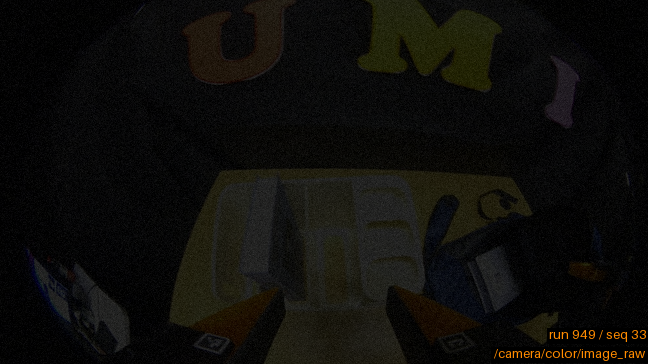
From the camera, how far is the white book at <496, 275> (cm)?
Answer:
Estimated at 29.3 cm.
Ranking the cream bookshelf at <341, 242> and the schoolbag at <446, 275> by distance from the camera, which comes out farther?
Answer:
The cream bookshelf, it's more distant.
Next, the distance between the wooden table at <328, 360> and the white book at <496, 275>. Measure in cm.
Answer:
About 40.9 cm, straight-line.
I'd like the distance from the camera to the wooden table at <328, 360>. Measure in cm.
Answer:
The depth is 24.3 cm.
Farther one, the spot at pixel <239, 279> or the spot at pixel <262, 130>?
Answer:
The spot at pixel <262, 130> lies farther out.
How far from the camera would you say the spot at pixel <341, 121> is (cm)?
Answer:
The depth is 48.7 cm.
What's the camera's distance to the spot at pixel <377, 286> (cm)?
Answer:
About 24.7 cm from the camera.
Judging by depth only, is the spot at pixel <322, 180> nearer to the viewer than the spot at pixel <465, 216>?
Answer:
yes
